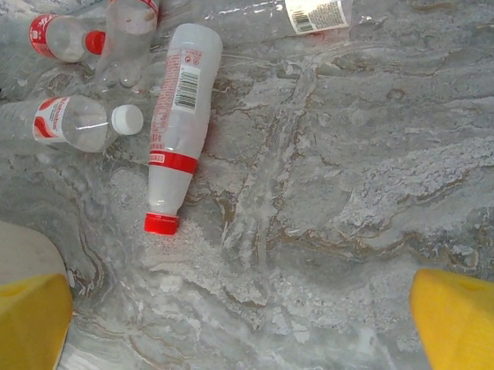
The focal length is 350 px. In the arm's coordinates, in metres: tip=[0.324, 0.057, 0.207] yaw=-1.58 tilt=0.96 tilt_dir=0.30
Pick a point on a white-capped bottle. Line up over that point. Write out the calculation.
White-capped bottle: at (70, 119)
Spot straight below the gripper: (348, 310)
Offset right in the picture ≈ -0.251 m
Offset up in the picture ≈ 0.196 m
Picture right, in the arm's axes = (cos(yaw), sin(yaw)) = (cos(-1.58), sin(-1.58)) = (-0.009, -1.000)
Picture up, in the arm's axes = (-sin(yaw), cos(yaw)) = (1.000, -0.009)
Move = offset right * picture right + offset up * picture up = -0.251 * (-0.009, -1.000) + 0.196 * (1.000, -0.009) = (0.198, 0.249) m
Goal = tip + move = (0.324, 0.057) + (0.198, 0.249) = (0.522, 0.306) m
Length of the move = sqrt(0.198^2 + 0.249^2) = 0.318 m
Lined up to begin with (within 0.02 m)? 0.318 >= 0.02, so no
